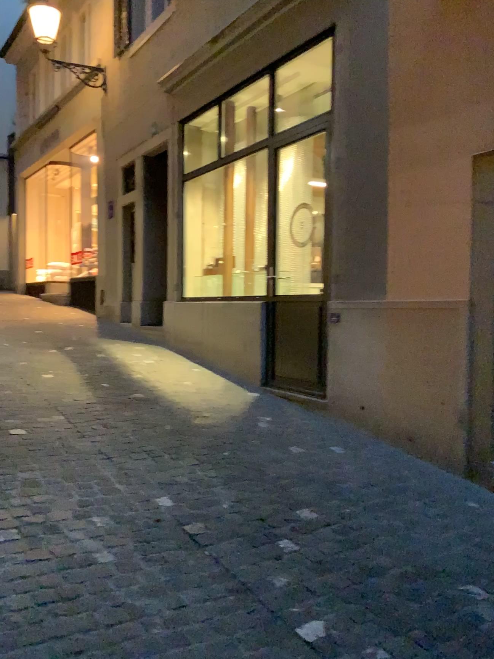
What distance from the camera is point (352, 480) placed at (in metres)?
3.66

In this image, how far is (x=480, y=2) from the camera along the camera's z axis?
3.62 m

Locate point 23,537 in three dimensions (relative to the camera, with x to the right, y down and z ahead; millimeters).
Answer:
(-995, 925, 2707)

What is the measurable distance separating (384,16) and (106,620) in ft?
14.0

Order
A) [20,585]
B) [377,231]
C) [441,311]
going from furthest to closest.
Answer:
[377,231], [441,311], [20,585]

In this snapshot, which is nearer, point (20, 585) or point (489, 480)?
point (20, 585)

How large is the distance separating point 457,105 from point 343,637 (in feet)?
10.2

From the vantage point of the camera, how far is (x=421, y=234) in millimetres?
4083

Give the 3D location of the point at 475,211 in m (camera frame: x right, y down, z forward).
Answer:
(1.38, -0.72, 3.65)

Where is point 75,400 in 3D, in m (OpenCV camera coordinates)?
(-1.40, 0.58, 4.95)

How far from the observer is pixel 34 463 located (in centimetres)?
360

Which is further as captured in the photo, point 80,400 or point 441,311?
point 80,400

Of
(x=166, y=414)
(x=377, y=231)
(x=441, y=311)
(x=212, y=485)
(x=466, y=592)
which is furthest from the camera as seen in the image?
(x=166, y=414)

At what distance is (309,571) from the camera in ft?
8.76

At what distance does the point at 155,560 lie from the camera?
2.65m

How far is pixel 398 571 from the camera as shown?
8.83ft

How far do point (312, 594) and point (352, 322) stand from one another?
2.54 m

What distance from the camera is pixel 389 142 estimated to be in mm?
4318

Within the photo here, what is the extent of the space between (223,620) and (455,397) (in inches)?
86.6

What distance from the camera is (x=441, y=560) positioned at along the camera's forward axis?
2.80 m

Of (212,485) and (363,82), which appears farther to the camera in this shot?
(363,82)

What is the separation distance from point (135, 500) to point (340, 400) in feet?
6.98

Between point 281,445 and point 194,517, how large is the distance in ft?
3.96
